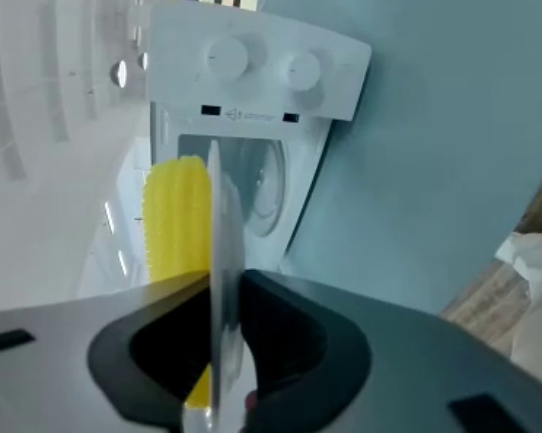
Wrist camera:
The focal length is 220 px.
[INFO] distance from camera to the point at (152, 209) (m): 0.104
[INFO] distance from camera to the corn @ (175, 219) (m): 0.104
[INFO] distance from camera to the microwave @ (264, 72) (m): 0.178
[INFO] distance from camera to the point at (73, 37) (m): 2.200
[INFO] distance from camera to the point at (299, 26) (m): 0.158
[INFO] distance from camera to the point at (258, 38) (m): 0.153
